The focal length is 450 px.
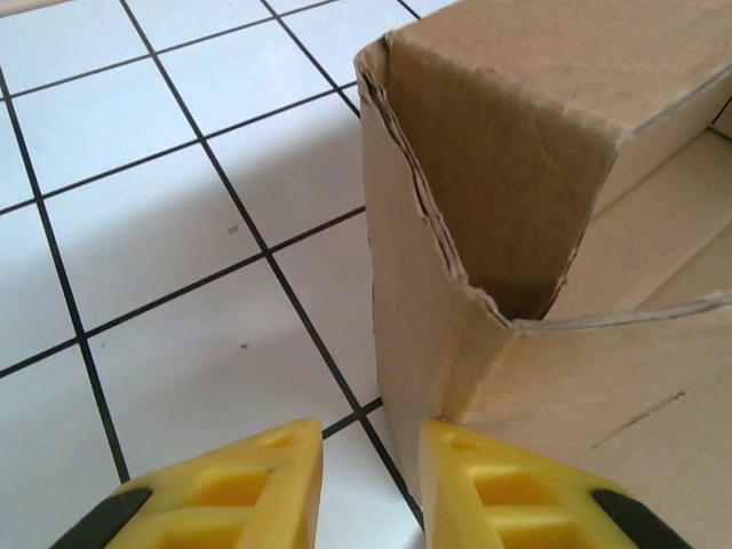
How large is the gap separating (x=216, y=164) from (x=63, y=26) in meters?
0.196

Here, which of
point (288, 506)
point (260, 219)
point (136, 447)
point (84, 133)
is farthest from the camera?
point (84, 133)

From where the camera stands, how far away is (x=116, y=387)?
209 millimetres

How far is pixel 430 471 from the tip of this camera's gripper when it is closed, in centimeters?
1.7

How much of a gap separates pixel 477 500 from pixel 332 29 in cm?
36.9

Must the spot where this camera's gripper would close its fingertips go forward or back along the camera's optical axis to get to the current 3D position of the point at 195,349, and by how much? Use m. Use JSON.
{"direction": "forward", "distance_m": 0.125}

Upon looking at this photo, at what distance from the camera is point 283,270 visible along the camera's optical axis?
0.242 m

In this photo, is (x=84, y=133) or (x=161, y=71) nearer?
(x=84, y=133)

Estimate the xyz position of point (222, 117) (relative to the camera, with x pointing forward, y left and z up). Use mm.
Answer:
(299, 94, 106)

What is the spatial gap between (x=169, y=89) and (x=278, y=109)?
79 mm

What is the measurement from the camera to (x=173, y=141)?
287 millimetres

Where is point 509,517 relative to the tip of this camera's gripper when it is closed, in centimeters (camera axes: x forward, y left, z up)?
(-3.5, -1.8, 0.3)

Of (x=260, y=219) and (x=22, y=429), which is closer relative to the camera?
(x=22, y=429)

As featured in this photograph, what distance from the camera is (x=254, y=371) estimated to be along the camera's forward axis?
21.4 cm

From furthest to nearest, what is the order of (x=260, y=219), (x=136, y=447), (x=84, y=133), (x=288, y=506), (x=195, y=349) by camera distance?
(x=84, y=133) → (x=260, y=219) → (x=195, y=349) → (x=136, y=447) → (x=288, y=506)

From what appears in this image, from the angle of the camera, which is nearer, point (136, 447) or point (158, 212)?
point (136, 447)

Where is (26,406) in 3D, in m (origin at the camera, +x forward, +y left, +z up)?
(0.203, 0.153, -0.059)

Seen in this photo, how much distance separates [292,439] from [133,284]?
0.624 ft

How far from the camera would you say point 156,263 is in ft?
0.794

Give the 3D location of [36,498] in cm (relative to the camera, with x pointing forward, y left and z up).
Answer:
(18.5, 13.5, -9.1)

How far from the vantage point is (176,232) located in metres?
0.252

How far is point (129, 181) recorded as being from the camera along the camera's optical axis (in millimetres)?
270

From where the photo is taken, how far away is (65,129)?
0.951 feet

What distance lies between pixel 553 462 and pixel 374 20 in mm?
372

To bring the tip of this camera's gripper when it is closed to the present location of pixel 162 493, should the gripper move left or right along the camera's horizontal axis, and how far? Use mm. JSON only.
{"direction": "left", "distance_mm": 30}

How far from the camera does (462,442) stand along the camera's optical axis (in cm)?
8.0

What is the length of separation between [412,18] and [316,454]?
14.67 inches
